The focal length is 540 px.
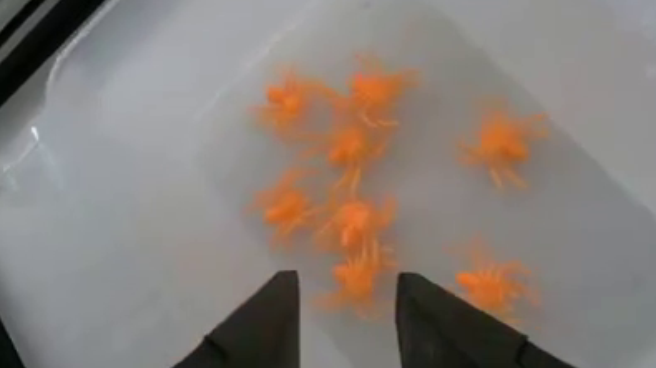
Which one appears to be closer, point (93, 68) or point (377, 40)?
point (377, 40)

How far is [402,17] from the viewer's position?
0.202 m

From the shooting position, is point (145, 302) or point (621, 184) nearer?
point (621, 184)

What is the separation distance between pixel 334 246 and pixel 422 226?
0.105 feet

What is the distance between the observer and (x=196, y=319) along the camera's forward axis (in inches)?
8.25

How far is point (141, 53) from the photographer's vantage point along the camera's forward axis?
0.762 ft

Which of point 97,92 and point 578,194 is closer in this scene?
point 578,194

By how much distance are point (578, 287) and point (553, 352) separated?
0.073 ft

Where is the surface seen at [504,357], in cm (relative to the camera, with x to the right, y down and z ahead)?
(2.3, 2.3, 7.1)

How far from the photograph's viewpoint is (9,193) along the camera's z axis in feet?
0.796

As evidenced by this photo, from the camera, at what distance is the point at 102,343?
0.220 m

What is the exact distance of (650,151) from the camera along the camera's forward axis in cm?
17.4

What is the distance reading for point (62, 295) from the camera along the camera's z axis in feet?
0.749

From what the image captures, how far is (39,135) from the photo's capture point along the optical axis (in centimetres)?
24.3

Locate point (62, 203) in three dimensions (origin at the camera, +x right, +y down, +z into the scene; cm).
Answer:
(-11.9, 0.9, 23.4)

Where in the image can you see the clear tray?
(628, 214)

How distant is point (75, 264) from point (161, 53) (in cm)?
9.9
